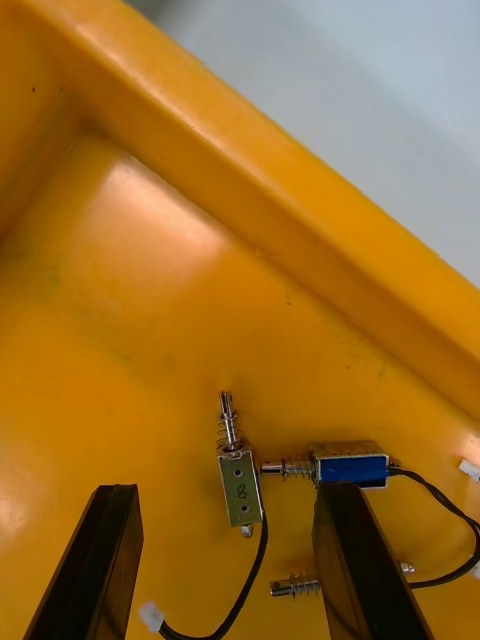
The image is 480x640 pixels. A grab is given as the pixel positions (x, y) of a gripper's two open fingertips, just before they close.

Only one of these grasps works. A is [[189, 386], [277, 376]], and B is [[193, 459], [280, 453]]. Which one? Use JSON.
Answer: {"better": "B", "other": "slips"}

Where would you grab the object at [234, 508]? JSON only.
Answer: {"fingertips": [[191, 459], [278, 442]]}

